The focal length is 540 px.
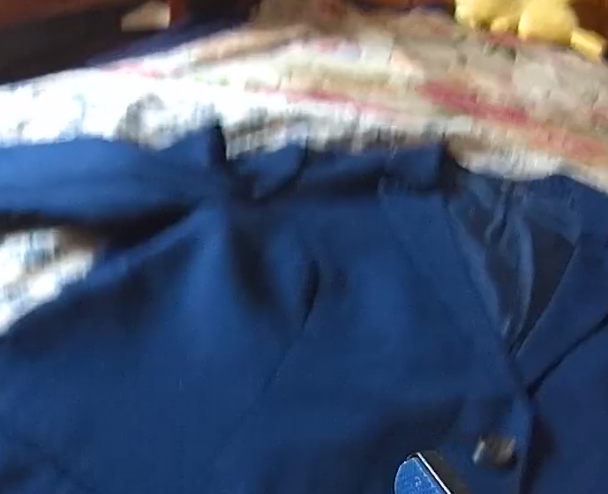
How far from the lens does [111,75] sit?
2.640 feet

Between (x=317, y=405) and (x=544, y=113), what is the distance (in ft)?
2.94

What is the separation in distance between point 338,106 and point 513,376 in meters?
0.53

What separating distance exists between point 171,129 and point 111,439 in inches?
16.61

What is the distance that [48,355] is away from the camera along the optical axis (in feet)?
0.75

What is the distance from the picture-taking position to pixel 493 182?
1.657 feet

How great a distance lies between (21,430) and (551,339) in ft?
0.94

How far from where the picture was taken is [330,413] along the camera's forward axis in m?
0.23

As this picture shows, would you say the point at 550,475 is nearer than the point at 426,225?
Yes

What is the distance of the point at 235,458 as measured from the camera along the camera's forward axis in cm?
19.9

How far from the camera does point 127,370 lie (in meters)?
0.23

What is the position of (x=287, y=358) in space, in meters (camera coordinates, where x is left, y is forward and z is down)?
(0.007, 0.256, 0.053)

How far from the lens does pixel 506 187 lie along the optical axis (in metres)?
0.50

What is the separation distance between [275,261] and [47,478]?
0.19m

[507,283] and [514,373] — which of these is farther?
[507,283]

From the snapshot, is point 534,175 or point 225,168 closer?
point 225,168

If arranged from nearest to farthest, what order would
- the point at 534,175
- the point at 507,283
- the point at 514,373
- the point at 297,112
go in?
the point at 514,373 → the point at 507,283 → the point at 534,175 → the point at 297,112

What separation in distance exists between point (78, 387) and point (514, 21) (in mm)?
1525

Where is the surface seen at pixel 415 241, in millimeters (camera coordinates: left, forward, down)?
(-82, 394, -5)

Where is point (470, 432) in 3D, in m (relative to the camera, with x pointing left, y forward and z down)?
(-0.079, 0.229, 0.080)

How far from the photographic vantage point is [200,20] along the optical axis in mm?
1217

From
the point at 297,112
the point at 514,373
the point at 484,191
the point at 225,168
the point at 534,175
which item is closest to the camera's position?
the point at 514,373

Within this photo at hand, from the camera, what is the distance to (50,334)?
23.9cm
